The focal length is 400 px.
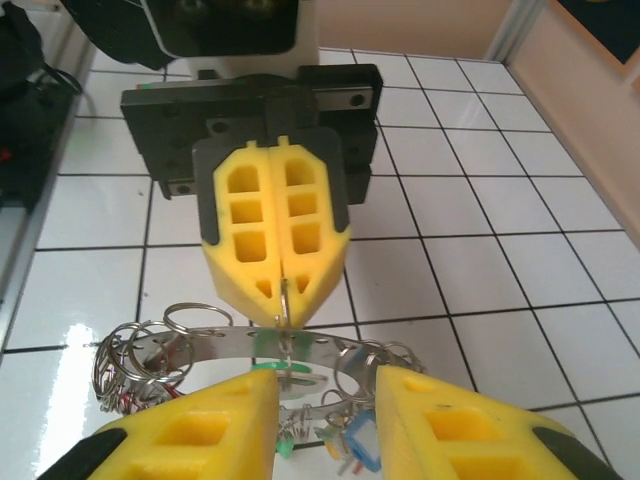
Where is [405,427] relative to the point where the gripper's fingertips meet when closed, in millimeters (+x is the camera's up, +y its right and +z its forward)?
(5, 12, -29)

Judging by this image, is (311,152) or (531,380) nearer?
(311,152)

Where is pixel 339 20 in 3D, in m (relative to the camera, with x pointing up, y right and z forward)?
(0.391, 0.034, 0.685)

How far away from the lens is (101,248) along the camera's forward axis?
1.259 ft

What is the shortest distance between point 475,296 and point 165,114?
0.372m

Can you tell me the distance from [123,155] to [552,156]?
1.971ft

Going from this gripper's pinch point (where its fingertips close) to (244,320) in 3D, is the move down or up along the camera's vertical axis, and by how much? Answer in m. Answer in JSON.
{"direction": "down", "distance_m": 0.036}

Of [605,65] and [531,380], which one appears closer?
[531,380]

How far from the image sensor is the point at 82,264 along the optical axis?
0.371 meters

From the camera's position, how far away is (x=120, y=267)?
375mm

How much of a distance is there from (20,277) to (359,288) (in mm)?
316

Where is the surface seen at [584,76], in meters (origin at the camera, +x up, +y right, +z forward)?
(0.269, 0.425, 0.628)

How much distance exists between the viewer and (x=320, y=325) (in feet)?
1.229

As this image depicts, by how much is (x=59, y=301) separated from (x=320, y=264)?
320 millimetres

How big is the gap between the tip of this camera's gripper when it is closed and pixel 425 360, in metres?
0.305

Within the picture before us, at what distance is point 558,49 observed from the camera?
26.49 inches

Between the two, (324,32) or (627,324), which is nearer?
(627,324)

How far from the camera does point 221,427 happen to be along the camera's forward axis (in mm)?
71

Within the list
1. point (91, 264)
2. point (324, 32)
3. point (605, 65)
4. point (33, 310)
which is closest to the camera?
point (33, 310)

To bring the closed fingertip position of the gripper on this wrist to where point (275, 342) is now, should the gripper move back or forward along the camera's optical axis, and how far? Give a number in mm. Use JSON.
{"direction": "forward", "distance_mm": 36}

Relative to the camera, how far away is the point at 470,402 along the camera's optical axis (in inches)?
2.81

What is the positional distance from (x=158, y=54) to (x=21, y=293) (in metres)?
0.265

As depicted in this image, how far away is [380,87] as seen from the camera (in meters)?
0.165

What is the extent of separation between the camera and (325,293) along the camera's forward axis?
0.135m

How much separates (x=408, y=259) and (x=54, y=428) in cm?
35.1

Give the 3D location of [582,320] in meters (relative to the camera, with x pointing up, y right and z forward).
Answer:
(-0.083, 0.287, 0.428)

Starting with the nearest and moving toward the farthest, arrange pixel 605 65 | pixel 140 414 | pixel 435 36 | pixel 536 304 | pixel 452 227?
pixel 140 414 → pixel 536 304 → pixel 452 227 → pixel 605 65 → pixel 435 36
